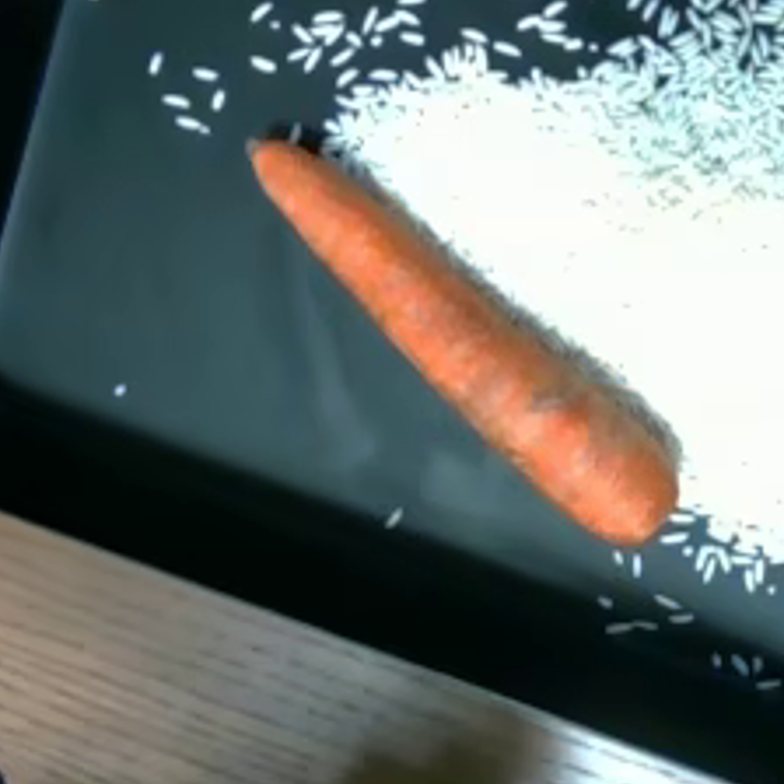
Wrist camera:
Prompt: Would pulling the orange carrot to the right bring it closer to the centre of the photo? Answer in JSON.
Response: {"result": "no"}

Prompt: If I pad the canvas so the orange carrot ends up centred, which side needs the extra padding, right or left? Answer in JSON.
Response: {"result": "right"}

